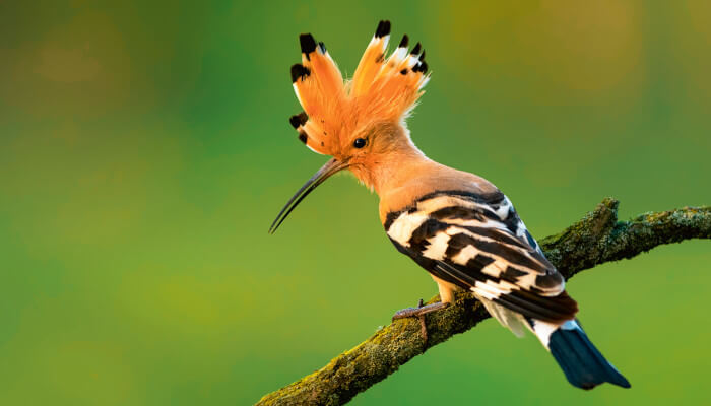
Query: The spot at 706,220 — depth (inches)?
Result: 20.1 inches
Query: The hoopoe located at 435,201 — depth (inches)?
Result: 19.9 inches
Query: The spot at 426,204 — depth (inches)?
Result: 20.0 inches
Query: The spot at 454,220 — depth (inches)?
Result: 19.2 inches
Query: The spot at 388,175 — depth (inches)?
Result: 21.9 inches
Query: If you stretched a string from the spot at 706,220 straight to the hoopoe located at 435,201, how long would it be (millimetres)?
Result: 132 millimetres
